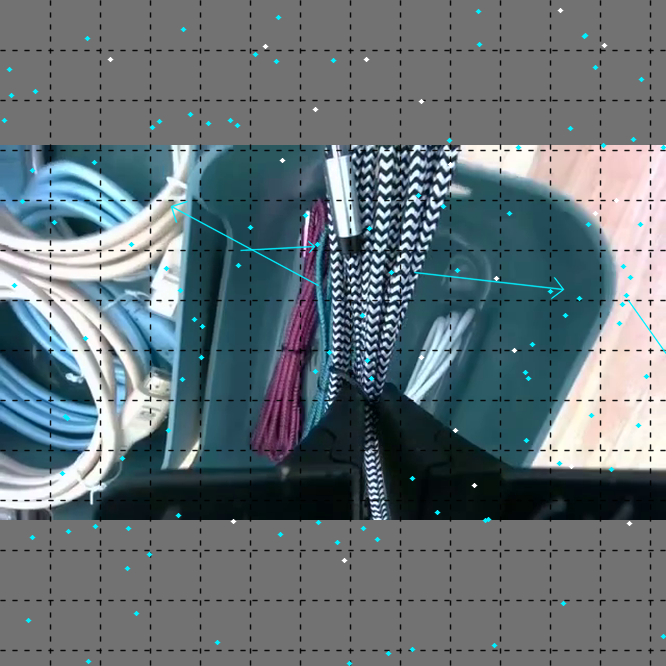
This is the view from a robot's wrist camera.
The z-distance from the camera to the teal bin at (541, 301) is 13 centimetres.
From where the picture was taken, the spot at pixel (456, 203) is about 15 centimetres away.
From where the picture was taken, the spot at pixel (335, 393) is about 10 centimetres away.
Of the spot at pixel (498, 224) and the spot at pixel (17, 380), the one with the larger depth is the spot at pixel (17, 380).
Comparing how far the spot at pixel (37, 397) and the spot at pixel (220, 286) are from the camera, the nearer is the spot at pixel (220, 286).
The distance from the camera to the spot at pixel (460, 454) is 6 centimetres.
